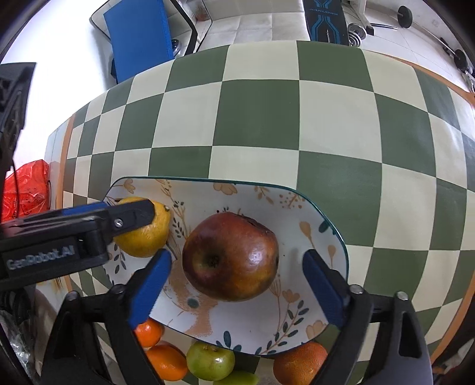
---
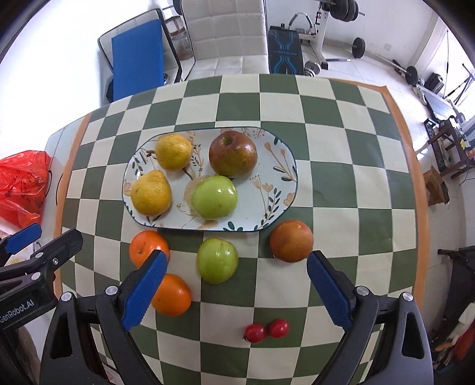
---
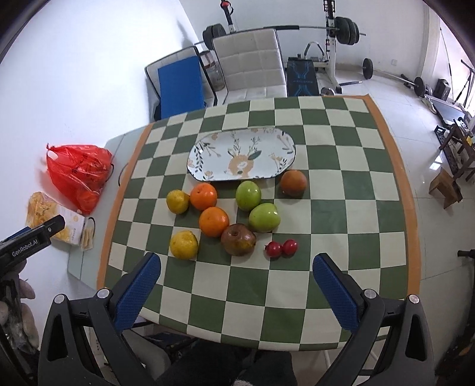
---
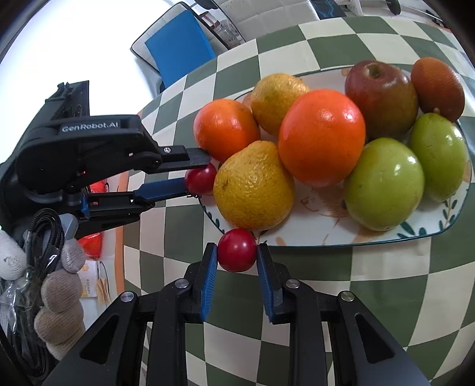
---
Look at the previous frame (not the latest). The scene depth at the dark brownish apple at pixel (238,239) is 33 cm.
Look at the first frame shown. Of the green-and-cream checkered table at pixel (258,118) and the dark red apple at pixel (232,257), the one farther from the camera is the green-and-cream checkered table.
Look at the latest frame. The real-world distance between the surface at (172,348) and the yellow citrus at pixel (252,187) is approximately 9 cm.
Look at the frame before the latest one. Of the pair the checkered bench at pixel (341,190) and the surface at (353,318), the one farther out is the checkered bench at pixel (341,190).
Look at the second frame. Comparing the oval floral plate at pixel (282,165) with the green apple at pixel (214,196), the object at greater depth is the oval floral plate.
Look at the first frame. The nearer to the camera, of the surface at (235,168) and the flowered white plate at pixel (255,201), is the flowered white plate at pixel (255,201).
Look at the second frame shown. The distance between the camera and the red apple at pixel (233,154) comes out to 22 cm.
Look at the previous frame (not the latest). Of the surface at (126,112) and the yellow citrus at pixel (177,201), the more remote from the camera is the surface at (126,112).
